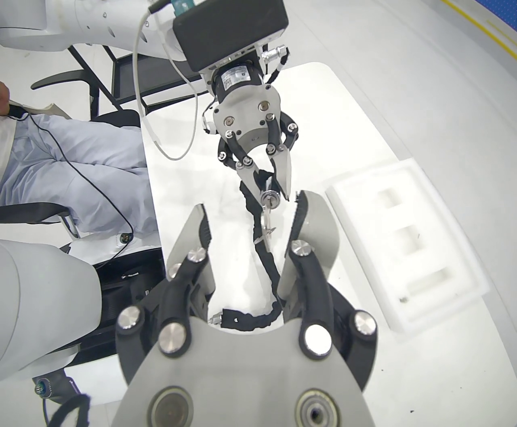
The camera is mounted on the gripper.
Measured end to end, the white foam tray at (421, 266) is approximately 31.7 cm.
